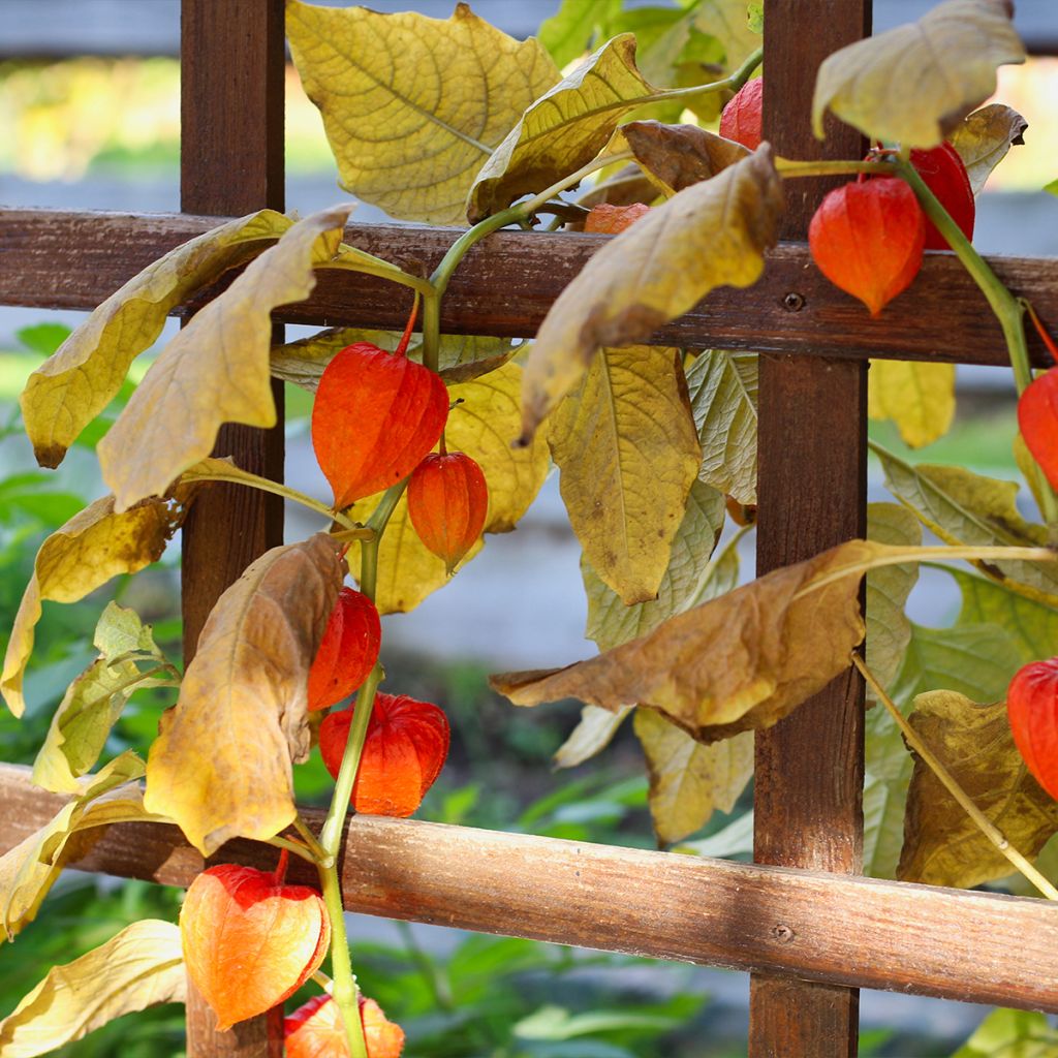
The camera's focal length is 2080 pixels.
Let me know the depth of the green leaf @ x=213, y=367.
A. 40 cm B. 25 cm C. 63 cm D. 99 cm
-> C
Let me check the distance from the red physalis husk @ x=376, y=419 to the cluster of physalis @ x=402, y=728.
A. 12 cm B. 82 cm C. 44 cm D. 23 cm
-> A
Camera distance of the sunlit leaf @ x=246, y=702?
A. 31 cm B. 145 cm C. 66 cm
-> C
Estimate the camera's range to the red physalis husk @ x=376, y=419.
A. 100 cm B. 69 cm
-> B
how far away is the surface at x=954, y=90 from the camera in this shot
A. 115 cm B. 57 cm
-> B
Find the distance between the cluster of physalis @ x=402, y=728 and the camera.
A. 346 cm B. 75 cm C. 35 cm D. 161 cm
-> B
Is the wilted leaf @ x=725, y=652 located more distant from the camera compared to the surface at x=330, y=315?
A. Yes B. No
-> B
